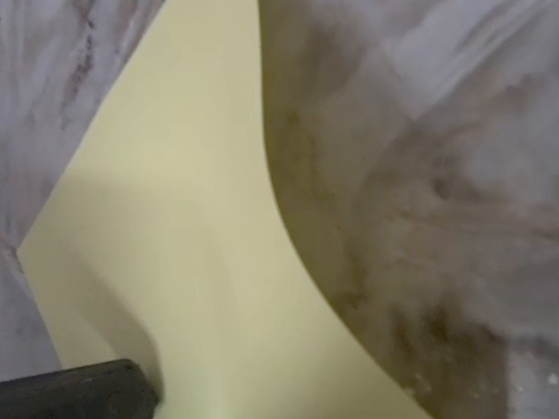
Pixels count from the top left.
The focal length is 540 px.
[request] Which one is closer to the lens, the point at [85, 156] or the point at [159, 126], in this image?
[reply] The point at [159, 126].
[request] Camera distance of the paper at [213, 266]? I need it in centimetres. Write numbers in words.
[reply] Thirteen centimetres.
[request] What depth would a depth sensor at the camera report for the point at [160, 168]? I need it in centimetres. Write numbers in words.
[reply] Fourteen centimetres.
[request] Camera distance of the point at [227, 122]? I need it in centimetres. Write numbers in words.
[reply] Twelve centimetres.
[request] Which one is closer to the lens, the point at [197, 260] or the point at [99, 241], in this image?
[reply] The point at [197, 260].
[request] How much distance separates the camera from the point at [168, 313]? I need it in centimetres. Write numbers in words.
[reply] Fifteen centimetres.
